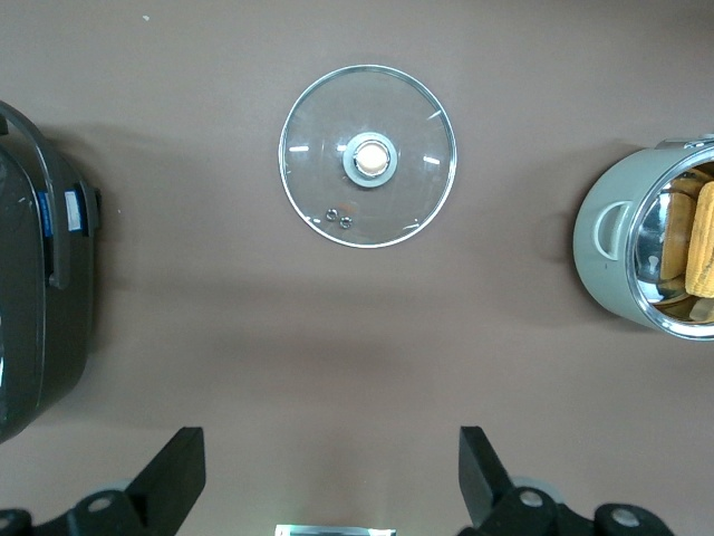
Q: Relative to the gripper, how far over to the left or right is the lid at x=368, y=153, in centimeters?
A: Right 2.0 cm
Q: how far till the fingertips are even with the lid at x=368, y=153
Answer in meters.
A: 0.410 m
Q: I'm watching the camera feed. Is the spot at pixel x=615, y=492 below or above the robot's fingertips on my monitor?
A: Below
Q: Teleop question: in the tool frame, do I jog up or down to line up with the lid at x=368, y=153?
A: Up
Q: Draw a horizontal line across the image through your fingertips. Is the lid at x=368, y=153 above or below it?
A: Above
